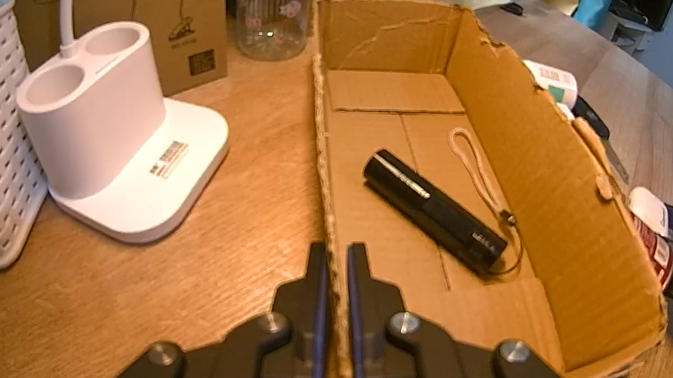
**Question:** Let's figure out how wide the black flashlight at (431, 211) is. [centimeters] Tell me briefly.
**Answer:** The physical width of the black flashlight at (431, 211) comes out to 2.2 cm.

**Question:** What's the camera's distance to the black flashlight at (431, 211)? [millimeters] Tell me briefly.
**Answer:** The z-distance from the camera to the black flashlight at (431, 211) is 174 mm.

